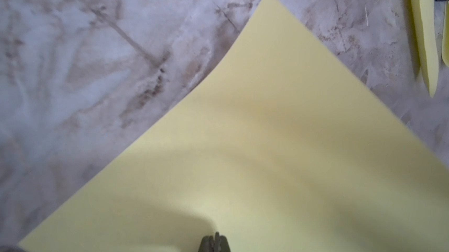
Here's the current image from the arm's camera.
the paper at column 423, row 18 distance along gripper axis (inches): 6.5
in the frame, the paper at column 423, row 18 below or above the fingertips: above
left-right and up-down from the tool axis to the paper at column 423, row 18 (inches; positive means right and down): (8.9, -4.5)
